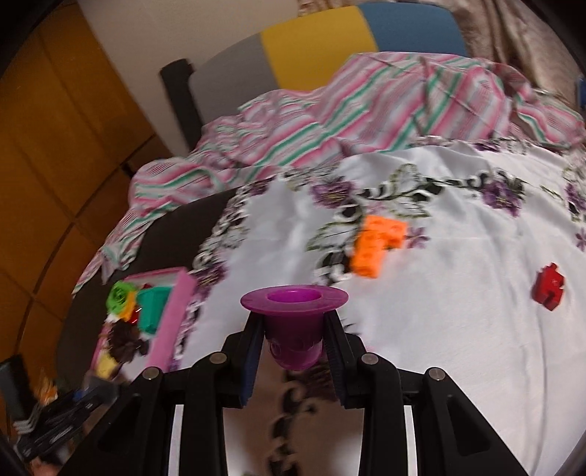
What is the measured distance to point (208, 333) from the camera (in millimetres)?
215

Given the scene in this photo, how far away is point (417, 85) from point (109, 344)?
0.722 metres

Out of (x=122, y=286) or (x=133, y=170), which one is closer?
(x=122, y=286)

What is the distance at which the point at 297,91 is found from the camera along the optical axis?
26.83 inches

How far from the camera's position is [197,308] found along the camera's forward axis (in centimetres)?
24.4

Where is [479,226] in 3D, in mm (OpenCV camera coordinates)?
(200, -17, 183)

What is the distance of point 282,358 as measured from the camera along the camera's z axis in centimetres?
10.6

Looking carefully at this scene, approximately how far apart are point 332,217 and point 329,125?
14.21 inches

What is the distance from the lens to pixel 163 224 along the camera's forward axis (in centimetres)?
46.5

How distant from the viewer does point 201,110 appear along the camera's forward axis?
815 mm

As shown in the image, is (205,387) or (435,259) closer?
(205,387)

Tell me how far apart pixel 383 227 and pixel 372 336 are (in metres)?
0.100

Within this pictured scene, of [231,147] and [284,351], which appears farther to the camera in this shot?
[231,147]

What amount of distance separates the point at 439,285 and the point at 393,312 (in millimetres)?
50

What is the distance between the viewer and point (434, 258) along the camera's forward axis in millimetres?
183

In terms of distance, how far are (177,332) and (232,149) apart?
52.5 cm

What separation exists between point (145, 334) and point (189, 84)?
3.237 feet

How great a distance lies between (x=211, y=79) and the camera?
0.723 m

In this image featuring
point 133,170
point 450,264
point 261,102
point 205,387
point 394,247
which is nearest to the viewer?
point 205,387

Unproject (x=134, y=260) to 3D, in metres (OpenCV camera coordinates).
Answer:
(-0.357, 0.043, 0.421)

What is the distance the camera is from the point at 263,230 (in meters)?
0.292

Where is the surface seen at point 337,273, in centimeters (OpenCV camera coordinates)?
(4.2, 3.3, 20.8)

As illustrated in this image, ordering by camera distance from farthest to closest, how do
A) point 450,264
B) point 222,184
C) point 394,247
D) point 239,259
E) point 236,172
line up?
point 236,172, point 222,184, point 239,259, point 394,247, point 450,264
